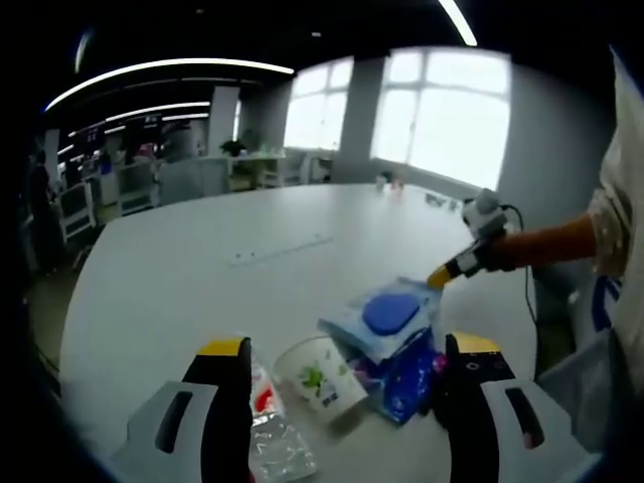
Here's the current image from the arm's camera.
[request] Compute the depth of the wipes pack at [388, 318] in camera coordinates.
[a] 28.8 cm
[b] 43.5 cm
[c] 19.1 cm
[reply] [a] 28.8 cm
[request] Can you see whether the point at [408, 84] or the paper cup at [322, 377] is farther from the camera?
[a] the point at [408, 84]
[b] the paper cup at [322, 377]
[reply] [a] the point at [408, 84]
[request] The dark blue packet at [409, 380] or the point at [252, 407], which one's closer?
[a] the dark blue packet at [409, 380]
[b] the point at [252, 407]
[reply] [b] the point at [252, 407]
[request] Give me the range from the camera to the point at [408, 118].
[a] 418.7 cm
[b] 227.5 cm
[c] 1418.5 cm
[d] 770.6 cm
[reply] [b] 227.5 cm
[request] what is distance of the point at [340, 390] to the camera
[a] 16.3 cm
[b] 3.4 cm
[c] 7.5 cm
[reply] [a] 16.3 cm
